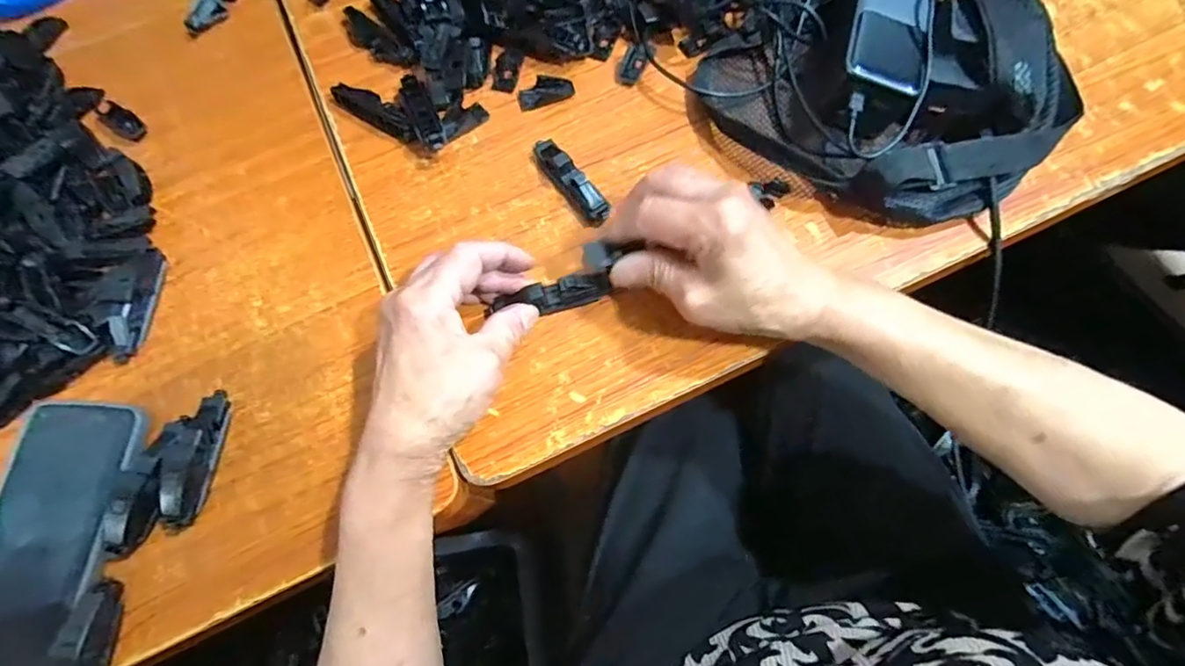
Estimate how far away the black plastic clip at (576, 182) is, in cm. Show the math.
Opposite edges: (537, 142), (604, 221)
True size ≈ 7.2 cm
Apparent size = √((604 - 537)² + (221 - 142)²) = 104 px
Focal length ≈ 570 px
Depth = focal length · true size / apparent size = 570 · 7.2 / 104 = 39.5 cm
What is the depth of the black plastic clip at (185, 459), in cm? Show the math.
Opposite edges: (215, 391), (171, 529)
True size ≈ 8.7 cm
Apparent size = √((215 - 171)² + (529 - 391)²) = 145 px
Depth = focal length · true size / apparent size = 570 · 8.7 / 145 = 34.2 cm
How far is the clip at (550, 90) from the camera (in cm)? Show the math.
Opposite edges: (517, 100), (573, 83)
True size ≈ 4.4 cm
Apparent size = √((573 - 517)² + (100 - 83)²) = 59 px
Depth = focal length · true size / apparent size = 570 · 4.4 / 59 = 42.5 cm
